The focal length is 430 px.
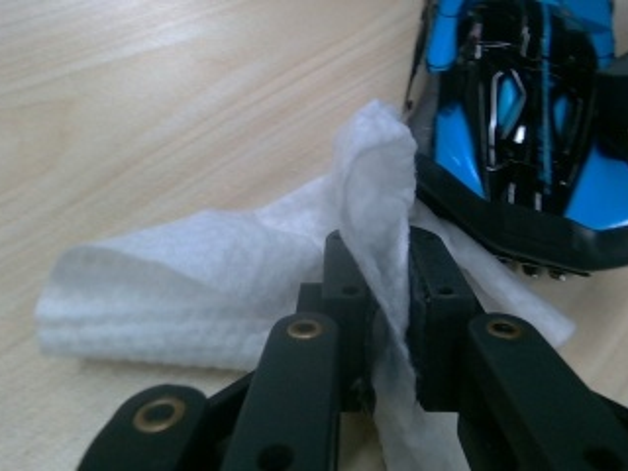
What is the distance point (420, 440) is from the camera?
81 millimetres

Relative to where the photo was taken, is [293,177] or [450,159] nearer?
[450,159]

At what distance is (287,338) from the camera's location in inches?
2.54

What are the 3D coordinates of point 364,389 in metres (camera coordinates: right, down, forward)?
(0.009, 0.028, 0.078)

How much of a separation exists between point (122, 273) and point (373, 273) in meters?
0.048

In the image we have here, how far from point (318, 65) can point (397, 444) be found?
0.127 metres

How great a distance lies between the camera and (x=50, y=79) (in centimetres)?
14.2

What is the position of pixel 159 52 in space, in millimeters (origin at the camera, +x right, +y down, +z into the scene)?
(-54, -64, 152)

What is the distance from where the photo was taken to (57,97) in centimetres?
13.9

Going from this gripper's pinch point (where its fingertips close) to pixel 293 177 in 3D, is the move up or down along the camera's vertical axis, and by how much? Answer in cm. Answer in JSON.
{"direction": "up", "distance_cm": 2.5}

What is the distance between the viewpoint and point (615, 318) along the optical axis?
0.116 metres

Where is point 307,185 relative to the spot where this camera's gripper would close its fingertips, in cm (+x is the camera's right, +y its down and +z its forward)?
(-1.8, -2.2, 1.1)

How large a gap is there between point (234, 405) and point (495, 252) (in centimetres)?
6.2

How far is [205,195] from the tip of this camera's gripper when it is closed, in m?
0.053

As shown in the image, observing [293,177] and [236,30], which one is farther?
[236,30]

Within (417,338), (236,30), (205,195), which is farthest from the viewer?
(236,30)

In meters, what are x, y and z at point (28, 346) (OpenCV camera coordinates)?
(-0.067, 0.026, 0.104)

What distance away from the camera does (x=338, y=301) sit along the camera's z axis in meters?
0.074

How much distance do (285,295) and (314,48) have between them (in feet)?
0.354

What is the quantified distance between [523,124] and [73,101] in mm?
135

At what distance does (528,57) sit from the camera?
0.114 m

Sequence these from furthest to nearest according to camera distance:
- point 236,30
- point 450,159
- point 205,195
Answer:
point 236,30, point 205,195, point 450,159

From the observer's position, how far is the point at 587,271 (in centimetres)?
8.8

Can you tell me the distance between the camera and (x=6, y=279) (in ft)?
0.363

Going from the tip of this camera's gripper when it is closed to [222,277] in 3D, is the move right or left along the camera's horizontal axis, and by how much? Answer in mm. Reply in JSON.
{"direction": "left", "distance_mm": 35}

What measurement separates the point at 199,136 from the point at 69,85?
4.7 cm
